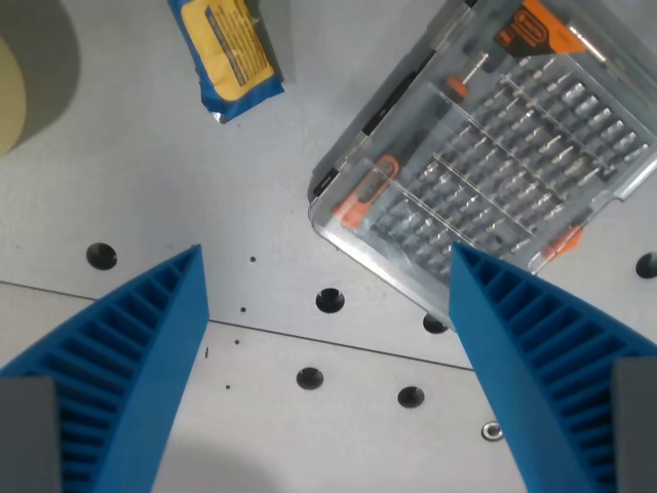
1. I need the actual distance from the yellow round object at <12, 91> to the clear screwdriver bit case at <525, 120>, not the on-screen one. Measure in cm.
26.4 centimeters
